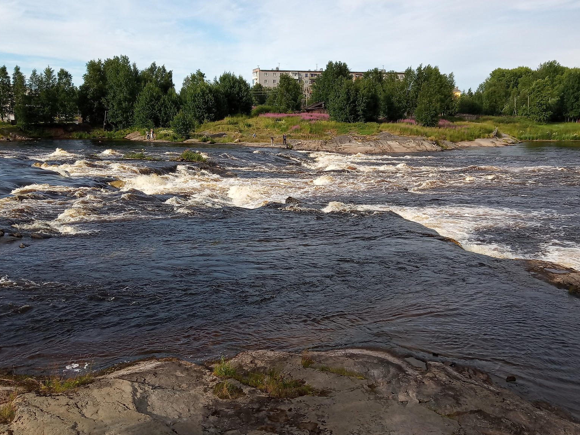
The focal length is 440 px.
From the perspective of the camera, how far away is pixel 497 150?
54.1 metres

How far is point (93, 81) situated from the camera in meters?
80.1

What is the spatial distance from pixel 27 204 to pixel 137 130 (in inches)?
2309

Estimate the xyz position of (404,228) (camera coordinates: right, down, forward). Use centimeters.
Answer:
(390, 38, 1497)

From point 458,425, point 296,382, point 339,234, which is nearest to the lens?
point 458,425

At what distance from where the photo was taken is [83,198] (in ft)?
63.8

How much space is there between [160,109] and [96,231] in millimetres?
63746

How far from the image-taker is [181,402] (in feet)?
16.8

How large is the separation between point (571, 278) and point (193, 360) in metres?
8.32

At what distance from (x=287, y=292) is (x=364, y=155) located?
131 ft

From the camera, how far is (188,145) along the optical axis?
5810 cm

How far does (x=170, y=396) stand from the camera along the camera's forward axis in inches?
206

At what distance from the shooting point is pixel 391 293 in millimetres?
9456

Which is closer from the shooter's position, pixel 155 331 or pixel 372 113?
pixel 155 331

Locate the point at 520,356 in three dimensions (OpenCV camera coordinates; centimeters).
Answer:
(361, 218, 681)

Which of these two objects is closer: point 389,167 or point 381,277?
point 381,277

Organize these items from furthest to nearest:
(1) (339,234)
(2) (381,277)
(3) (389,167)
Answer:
1. (3) (389,167)
2. (1) (339,234)
3. (2) (381,277)

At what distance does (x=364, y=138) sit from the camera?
181 ft

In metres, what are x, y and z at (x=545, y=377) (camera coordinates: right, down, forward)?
(3.66, 2.29, 6.21)

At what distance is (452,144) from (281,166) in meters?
31.9

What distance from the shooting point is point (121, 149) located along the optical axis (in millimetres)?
47436

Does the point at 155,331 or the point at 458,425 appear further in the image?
the point at 155,331

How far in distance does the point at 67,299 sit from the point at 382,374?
661cm
